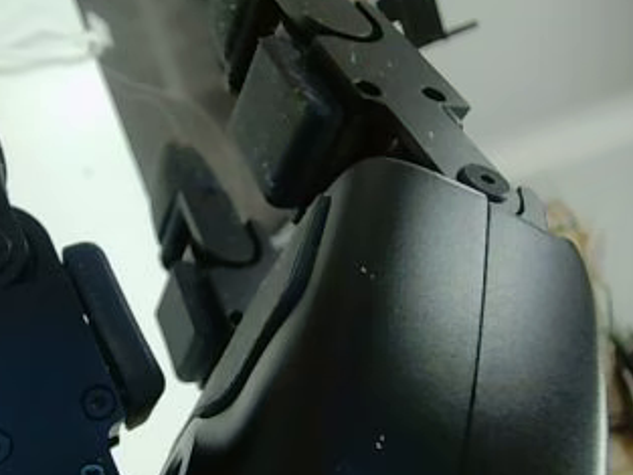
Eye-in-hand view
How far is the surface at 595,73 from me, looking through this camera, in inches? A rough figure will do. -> 118 inches
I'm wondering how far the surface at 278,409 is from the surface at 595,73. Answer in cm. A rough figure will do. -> 322 centimeters
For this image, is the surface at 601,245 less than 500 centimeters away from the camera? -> Yes
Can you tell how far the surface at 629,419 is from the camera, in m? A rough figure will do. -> 2.51 meters
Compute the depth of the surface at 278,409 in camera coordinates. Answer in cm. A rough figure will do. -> 7 centimeters
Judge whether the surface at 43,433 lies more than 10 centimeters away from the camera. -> No
